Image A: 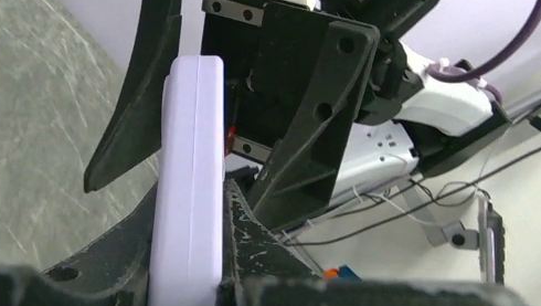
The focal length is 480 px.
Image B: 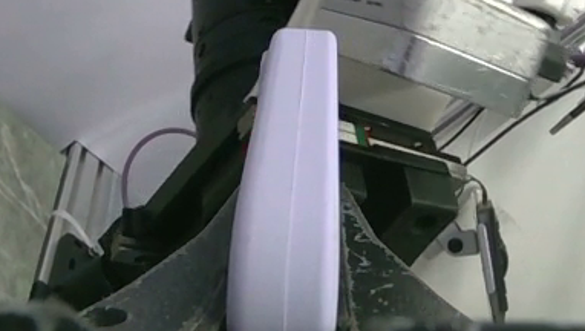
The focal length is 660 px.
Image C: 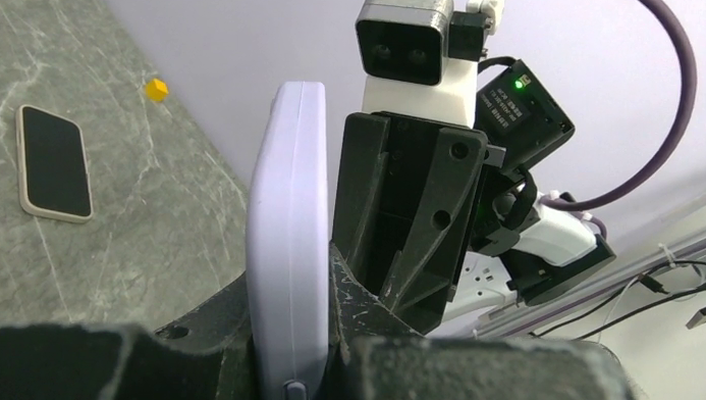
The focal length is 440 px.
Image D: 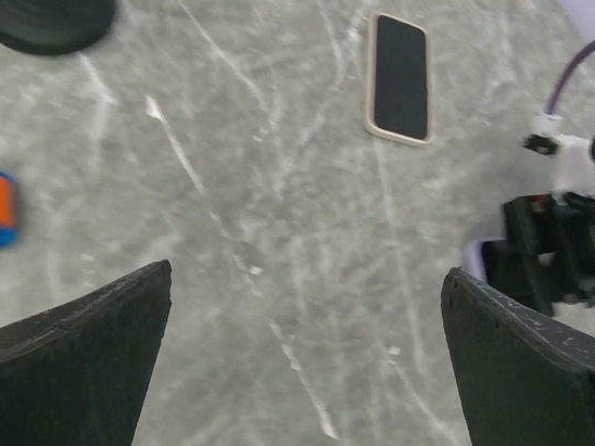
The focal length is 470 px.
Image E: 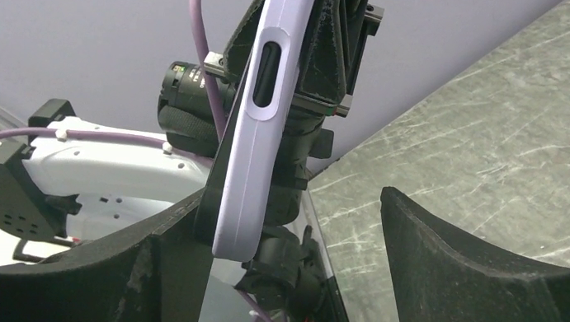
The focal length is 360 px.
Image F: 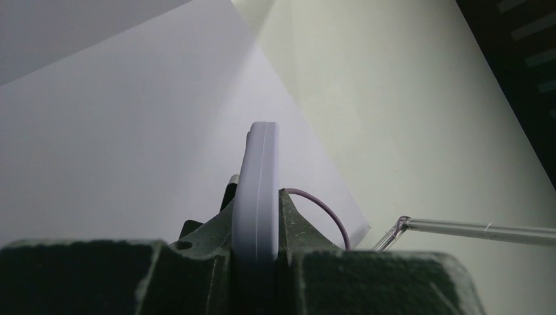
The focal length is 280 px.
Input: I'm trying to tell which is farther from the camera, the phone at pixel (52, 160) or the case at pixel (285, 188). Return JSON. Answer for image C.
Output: {"answer": "phone"}
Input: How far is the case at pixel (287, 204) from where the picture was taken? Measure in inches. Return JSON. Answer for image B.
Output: {"answer_in": 3.3}
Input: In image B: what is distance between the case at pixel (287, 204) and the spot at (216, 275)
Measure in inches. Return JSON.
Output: {"answer_in": 0.6}
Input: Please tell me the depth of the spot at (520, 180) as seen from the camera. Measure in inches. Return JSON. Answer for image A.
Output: {"answer_in": 44.2}
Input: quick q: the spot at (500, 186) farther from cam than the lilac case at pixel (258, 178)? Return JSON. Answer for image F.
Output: {"answer": true}
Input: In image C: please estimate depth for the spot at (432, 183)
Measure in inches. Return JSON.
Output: {"answer_in": 8.1}
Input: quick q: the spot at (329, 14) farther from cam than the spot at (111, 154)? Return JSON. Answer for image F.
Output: {"answer": true}
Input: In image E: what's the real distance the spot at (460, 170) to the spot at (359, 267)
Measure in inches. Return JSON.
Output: {"answer_in": 7.9}
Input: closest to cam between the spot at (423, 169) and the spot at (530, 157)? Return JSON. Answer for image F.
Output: {"answer": "spot at (423, 169)"}
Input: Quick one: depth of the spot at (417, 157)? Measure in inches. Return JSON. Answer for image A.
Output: {"answer_in": 23.5}
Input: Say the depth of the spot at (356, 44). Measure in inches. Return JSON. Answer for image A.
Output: {"answer_in": 8.8}
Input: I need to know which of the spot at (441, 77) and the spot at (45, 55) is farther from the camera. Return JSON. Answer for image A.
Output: {"answer": "spot at (45, 55)"}
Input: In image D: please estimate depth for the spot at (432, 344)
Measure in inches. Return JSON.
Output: {"answer_in": 16.8}
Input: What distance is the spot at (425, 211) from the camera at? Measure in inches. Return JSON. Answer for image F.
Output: {"answer_in": 47.8}
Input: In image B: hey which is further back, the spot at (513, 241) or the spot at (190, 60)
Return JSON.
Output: {"answer": "spot at (513, 241)"}
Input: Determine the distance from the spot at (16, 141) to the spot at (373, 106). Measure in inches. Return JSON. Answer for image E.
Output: {"answer_in": 21.5}
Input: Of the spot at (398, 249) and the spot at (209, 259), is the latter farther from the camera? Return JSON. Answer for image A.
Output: {"answer": false}
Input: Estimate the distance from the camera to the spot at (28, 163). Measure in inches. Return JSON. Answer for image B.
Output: {"answer_in": 29.7}
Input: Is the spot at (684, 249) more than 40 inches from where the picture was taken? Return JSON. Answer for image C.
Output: {"answer": false}
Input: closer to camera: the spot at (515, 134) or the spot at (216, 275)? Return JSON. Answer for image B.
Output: {"answer": "spot at (216, 275)"}
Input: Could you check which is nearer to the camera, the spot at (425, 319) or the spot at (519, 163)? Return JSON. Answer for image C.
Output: {"answer": "spot at (425, 319)"}
